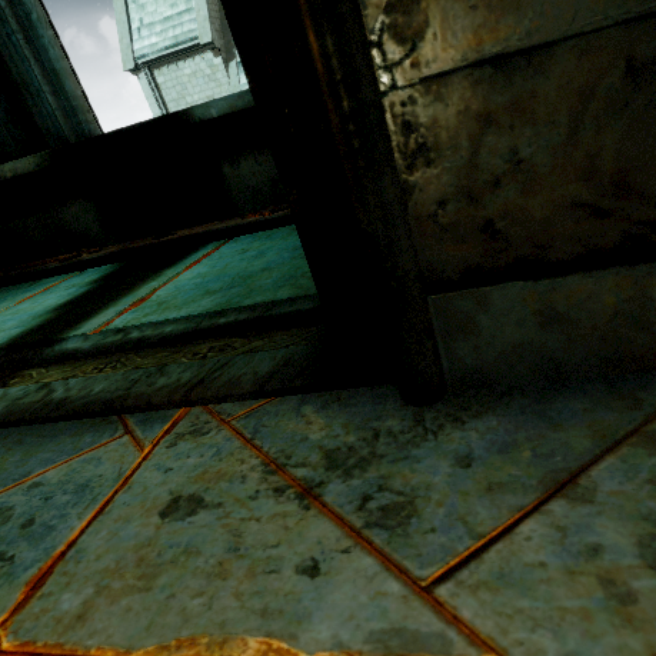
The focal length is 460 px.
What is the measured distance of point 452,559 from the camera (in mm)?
564

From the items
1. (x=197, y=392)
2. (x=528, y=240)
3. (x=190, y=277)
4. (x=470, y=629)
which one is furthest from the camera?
(x=190, y=277)

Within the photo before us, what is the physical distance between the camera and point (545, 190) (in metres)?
0.64

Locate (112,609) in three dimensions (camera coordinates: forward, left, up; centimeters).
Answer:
(68, 29, -38)

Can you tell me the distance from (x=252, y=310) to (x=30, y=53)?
9.70ft

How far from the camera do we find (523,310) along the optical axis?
0.74 meters

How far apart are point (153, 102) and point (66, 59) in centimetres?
2652

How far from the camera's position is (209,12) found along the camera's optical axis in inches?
934

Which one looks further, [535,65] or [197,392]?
[197,392]

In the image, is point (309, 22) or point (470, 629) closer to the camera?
point (470, 629)

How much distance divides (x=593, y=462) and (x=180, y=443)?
2.55ft

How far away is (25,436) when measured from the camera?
4.11ft

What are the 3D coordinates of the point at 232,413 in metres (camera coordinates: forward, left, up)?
(1.04, 0.20, -0.19)

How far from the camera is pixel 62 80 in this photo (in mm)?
3298

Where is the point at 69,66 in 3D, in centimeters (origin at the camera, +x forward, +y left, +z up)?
(334, 177, 183)

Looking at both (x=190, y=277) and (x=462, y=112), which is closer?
(x=462, y=112)

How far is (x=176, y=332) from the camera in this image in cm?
150

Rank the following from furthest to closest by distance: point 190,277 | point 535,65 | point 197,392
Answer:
point 190,277, point 197,392, point 535,65

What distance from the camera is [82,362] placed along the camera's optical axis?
158cm

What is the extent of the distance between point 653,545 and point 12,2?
424 cm

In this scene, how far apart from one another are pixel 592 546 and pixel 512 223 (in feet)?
1.48

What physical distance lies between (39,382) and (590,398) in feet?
5.06

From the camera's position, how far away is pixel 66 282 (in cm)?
288
